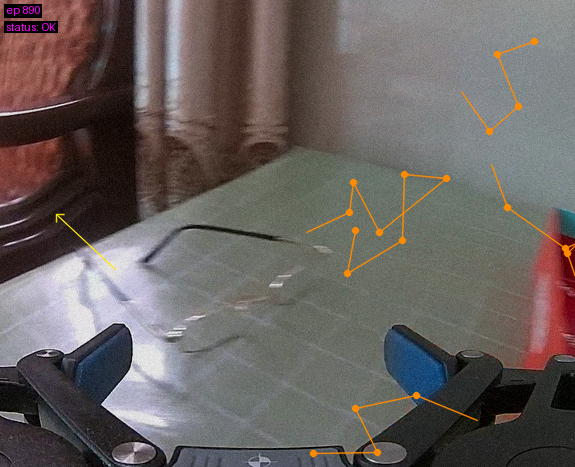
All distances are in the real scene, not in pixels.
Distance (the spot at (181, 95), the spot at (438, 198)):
0.34 meters
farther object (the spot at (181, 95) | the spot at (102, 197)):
The spot at (102, 197)
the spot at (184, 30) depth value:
0.49 meters
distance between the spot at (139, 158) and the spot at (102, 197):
0.12 meters
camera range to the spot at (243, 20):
0.53 meters
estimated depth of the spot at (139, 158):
0.58 meters
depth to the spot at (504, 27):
0.42 meters
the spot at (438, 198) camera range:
0.45 meters
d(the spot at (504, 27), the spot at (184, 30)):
0.40 meters
